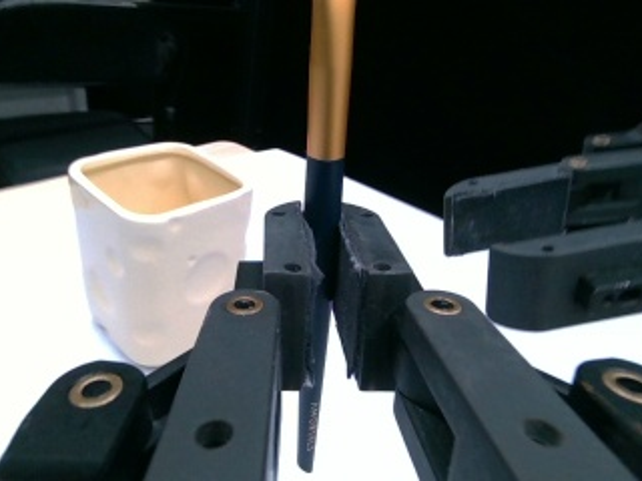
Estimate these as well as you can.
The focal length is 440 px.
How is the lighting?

The table is brightly lit and nearly washed out, while the background is very dark.

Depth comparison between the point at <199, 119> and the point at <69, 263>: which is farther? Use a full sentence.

Between the point at <199, 119> and the point at <69, 263>, the more distant from the lens is the point at <199, 119>.

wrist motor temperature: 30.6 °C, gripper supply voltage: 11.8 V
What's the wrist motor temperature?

The wrist motor temperature is 30.6 °C.

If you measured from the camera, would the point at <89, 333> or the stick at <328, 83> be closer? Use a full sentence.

In this photo, of the point at <89, 333> and the stick at <328, 83>, the one closer to the camera is the stick at <328, 83>.

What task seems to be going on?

The robot seems to be handling a thin stick-like object, perhaps to put it in the white cup.

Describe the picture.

A black gripper holds a thin, upright gold and dark stick-like object over a white table, with a white square cup on the left and another black gripper on the right.

